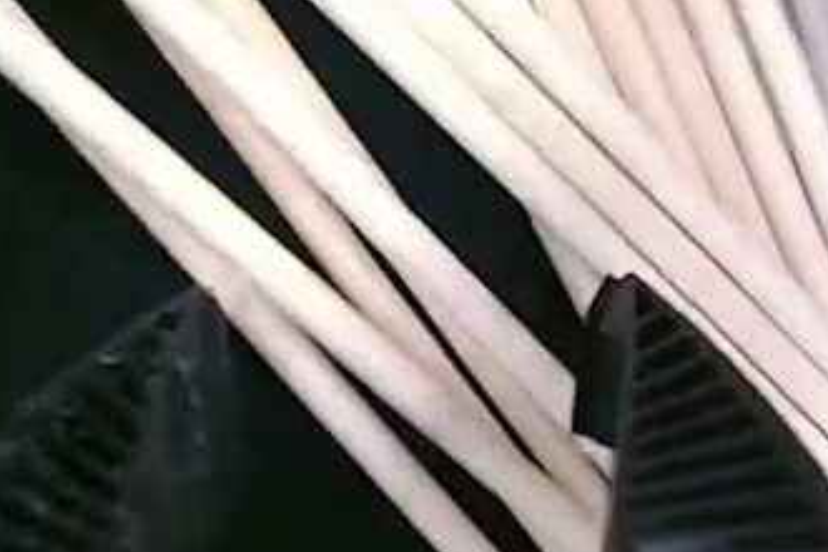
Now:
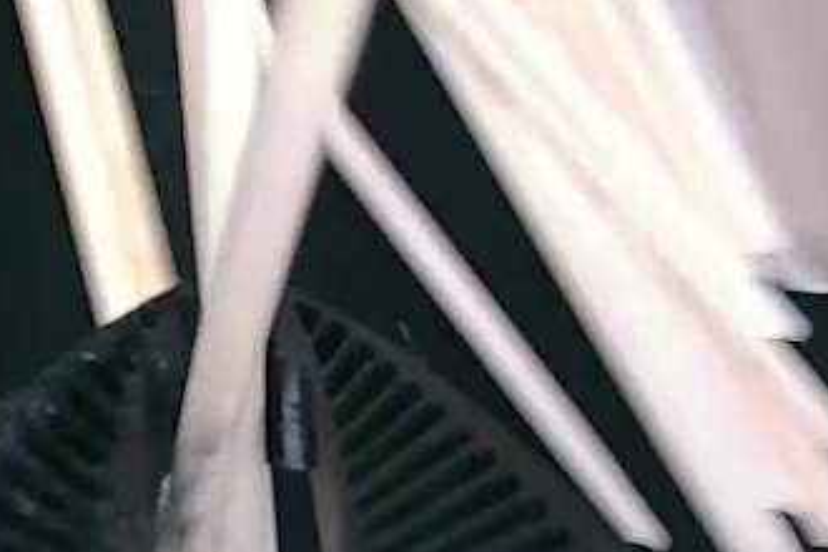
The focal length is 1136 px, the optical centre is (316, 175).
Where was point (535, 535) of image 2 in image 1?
on the gripper
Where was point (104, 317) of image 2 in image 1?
hidden
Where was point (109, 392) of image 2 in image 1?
on the gripper
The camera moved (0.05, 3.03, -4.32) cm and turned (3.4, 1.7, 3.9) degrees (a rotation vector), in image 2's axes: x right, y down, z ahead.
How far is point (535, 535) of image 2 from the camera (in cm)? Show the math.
Match in image 1: it moves with the camera, so can't triangulate
Depth by eye: about 9.3 cm
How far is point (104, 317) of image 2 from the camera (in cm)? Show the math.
Match in image 1: hidden, so can't triangulate
Depth by eye: about 18.2 cm
